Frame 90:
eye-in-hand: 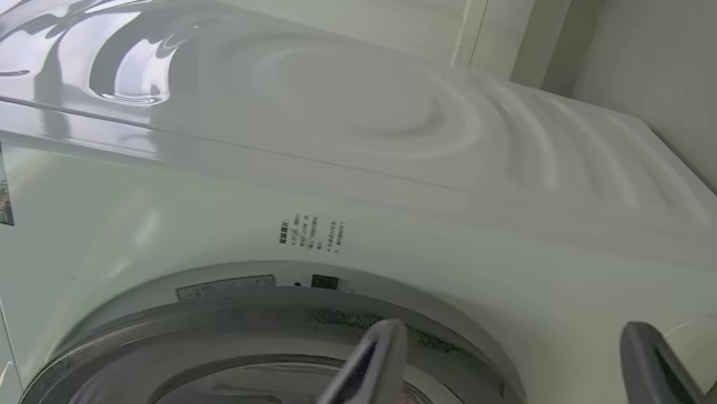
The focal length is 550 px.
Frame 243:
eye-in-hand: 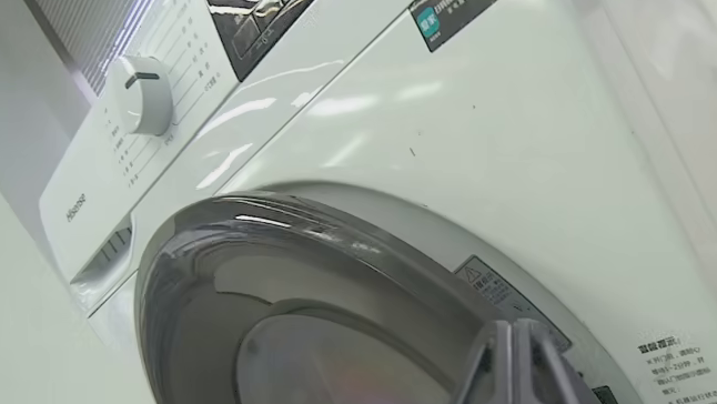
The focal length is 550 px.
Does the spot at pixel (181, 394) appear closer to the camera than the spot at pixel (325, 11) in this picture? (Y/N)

N.

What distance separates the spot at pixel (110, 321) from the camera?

49.6 centimetres.

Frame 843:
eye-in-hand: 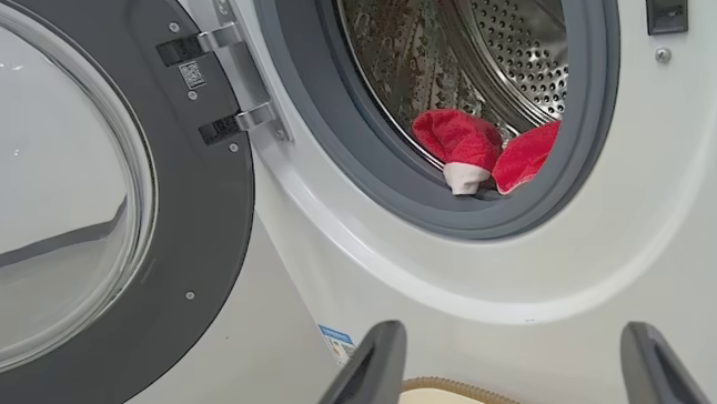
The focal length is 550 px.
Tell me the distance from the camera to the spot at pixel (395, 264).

58.5 centimetres.

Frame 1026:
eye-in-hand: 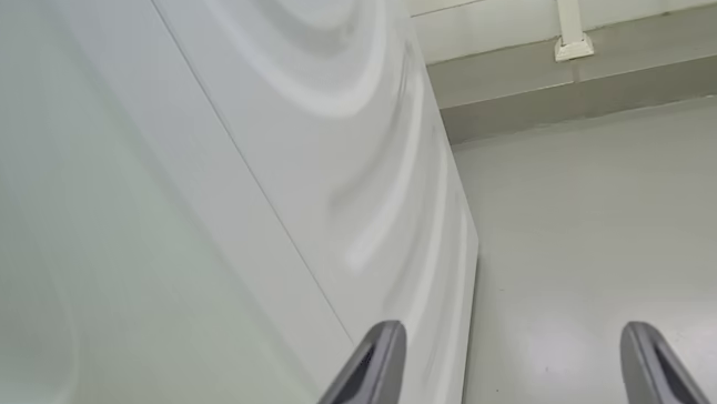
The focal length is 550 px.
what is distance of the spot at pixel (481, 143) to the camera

101.9 centimetres.

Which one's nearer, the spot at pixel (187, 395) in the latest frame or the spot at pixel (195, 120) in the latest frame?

The spot at pixel (195, 120) in the latest frame.

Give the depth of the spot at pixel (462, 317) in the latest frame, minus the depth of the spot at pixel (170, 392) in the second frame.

18.1 centimetres.

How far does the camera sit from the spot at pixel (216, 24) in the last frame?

28.5 centimetres.

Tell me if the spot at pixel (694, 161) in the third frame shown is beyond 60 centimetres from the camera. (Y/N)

N.

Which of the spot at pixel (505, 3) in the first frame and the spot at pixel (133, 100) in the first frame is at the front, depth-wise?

The spot at pixel (133, 100) in the first frame.

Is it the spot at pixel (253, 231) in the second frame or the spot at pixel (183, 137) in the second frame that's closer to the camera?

The spot at pixel (253, 231) in the second frame.

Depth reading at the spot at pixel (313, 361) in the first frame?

47.0 centimetres.

